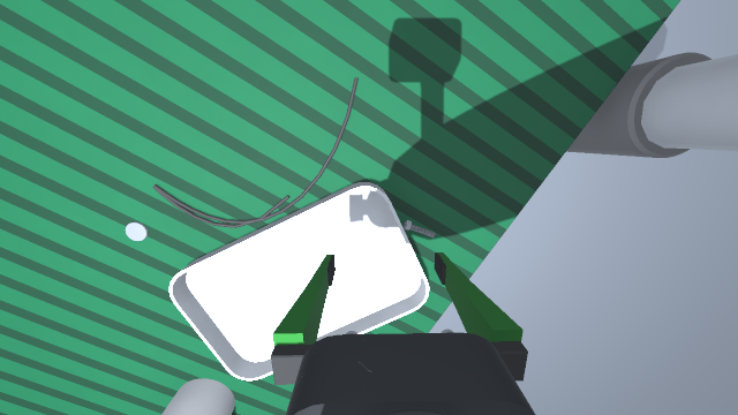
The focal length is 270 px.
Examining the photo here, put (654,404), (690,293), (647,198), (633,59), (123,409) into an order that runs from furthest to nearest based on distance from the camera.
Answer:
1. (654,404)
2. (690,293)
3. (647,198)
4. (123,409)
5. (633,59)

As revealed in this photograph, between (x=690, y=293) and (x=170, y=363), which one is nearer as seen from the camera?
(x=170, y=363)

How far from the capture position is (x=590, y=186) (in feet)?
3.805

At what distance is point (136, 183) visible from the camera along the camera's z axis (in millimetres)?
247

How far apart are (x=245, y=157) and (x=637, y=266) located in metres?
1.778

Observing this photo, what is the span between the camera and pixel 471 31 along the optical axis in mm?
230

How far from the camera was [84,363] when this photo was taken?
29.4 cm

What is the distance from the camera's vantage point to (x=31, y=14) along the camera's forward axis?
0.210 meters

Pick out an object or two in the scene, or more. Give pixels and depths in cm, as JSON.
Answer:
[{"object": "coin", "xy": [136, 231], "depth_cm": 25.7}, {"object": "tray", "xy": [284, 264], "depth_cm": 27.3}, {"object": "bolt", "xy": [418, 228], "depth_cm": 26.7}]

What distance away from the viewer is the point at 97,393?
30.5 cm

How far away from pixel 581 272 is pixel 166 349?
158.9 cm

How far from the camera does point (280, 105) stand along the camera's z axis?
237mm

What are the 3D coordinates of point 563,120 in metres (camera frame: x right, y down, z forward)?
(0.186, -0.083, 0.254)

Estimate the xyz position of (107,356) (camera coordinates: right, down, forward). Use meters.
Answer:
(-0.289, 0.165, 0.293)

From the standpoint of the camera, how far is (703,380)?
1497mm

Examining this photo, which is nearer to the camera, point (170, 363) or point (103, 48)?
point (103, 48)

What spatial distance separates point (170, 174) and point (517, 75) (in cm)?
33.3

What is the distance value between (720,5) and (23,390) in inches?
82.39
